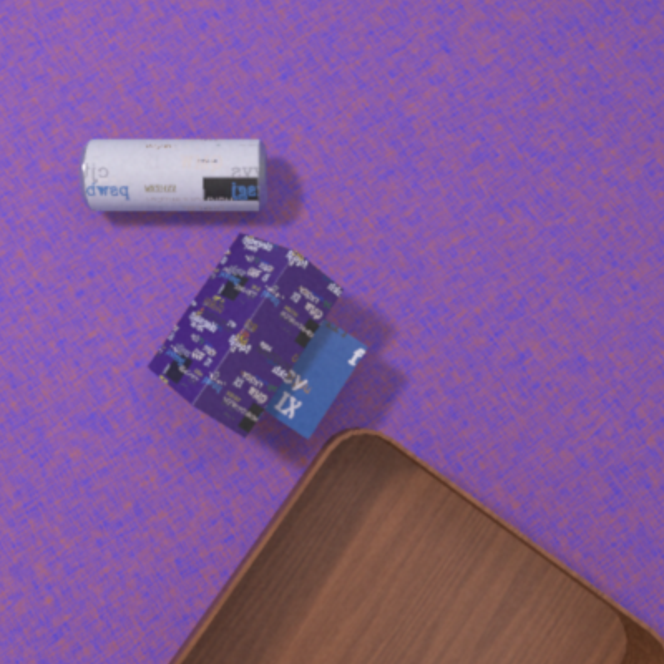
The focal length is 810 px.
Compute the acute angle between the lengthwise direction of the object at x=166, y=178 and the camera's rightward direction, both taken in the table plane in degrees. 0
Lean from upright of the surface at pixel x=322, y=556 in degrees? 90
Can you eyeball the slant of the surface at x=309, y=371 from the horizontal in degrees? 0
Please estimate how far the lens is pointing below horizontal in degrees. 84
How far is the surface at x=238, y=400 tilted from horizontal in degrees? 36
